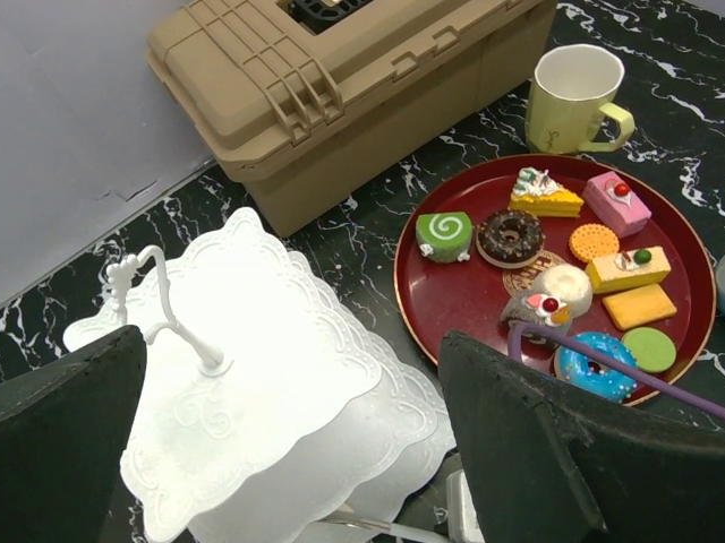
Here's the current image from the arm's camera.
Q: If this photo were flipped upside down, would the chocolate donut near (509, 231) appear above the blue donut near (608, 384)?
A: No
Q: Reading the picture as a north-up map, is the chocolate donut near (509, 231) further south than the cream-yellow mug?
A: Yes
